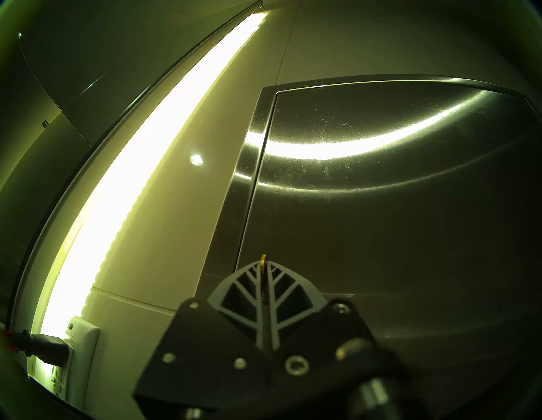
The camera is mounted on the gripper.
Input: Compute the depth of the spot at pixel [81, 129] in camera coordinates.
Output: 0.651 metres.
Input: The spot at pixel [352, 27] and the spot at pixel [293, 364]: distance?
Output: 0.634 metres.
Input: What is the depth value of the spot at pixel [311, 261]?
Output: 0.132 metres.
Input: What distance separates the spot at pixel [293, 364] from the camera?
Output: 0.047 metres.
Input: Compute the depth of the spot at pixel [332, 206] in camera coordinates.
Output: 0.151 metres.
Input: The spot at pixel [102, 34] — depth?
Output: 1.119 metres.
